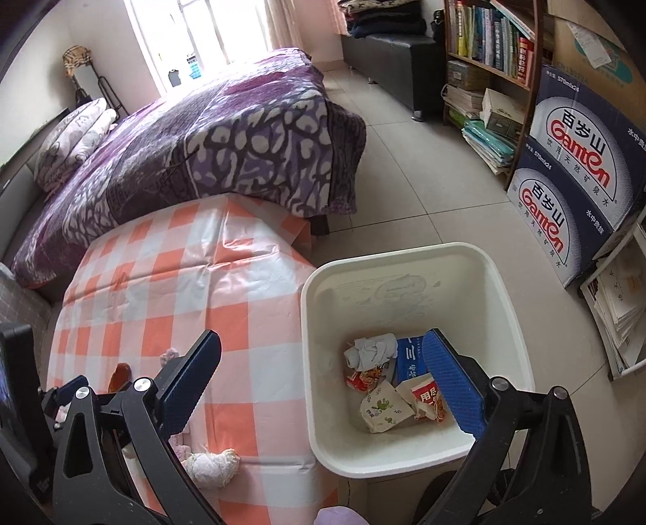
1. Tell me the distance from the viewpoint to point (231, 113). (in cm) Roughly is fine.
Its depth is about 40 cm.
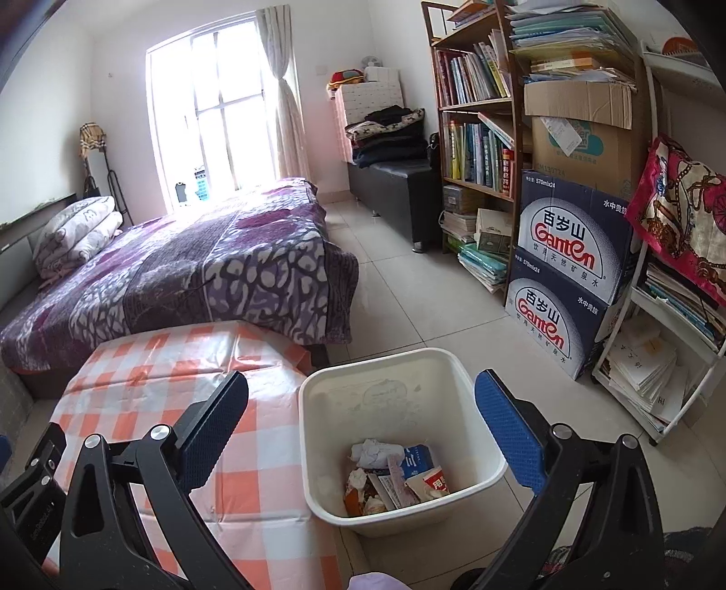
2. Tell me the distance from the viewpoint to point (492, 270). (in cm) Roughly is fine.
Its depth is about 83 cm.
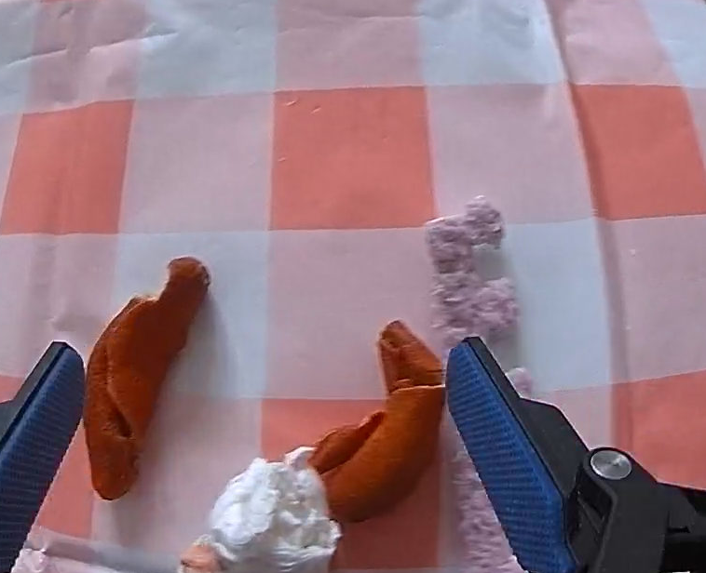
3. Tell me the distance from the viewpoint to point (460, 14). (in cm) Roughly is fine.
Its depth is about 21 cm.
